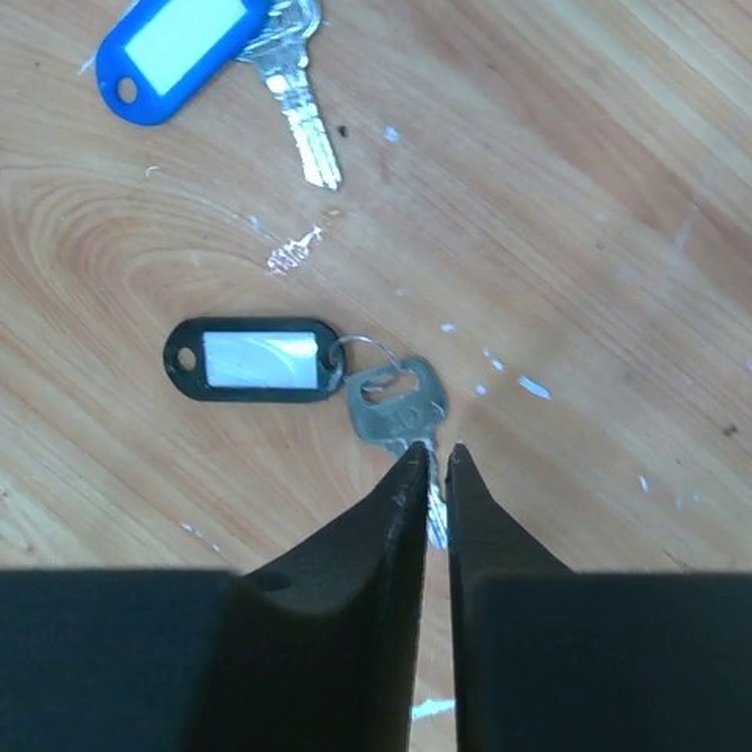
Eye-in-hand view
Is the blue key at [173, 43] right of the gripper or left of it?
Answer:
It's left for the blue key at [173, 43].
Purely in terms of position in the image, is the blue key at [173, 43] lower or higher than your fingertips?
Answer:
In the image, the blue key at [173, 43] appears higher than the fingertips.
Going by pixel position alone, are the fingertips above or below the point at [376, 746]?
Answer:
In the image, the fingertips are above the point at [376, 746].
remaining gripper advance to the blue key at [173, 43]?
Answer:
7.5 cm in the pointing direction.
